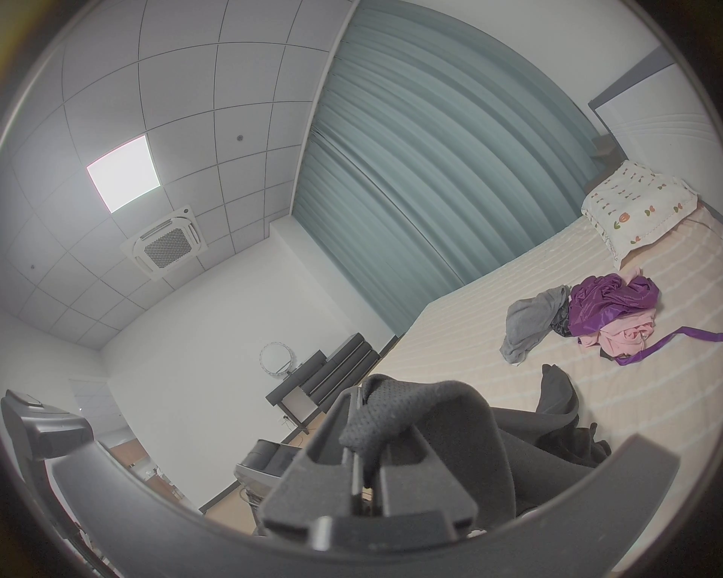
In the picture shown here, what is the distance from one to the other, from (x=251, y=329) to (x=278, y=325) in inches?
16.96

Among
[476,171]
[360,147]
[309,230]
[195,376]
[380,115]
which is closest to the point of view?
[476,171]

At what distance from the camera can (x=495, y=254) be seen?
148.7 centimetres

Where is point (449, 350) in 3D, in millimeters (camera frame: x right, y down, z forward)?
(446, 305, 903)

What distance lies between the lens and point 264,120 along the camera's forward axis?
1488mm

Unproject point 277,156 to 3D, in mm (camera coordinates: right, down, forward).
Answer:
(-1047, -1672, 2042)

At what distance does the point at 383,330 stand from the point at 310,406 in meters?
1.67

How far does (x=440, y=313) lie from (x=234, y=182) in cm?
262.3

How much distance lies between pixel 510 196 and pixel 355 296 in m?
2.52

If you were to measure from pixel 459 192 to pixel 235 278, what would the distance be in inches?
131.20

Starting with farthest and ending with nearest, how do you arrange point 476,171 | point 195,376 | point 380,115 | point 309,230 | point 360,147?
1. point 309,230
2. point 195,376
3. point 360,147
4. point 380,115
5. point 476,171

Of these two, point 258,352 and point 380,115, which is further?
point 258,352

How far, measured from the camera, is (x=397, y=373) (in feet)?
3.64

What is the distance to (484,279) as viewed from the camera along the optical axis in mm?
1309

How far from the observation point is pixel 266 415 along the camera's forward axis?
2363mm

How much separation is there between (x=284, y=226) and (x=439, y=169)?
265.7 cm

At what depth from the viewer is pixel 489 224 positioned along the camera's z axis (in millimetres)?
1391

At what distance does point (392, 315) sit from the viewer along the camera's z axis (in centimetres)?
301.9

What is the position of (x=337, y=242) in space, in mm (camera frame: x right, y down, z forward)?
(-358, -709, 2913)

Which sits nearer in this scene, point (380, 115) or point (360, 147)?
point (380, 115)

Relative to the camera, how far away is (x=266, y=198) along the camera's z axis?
8.410ft

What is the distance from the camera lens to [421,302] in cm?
242.4

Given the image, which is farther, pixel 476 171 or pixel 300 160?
pixel 300 160
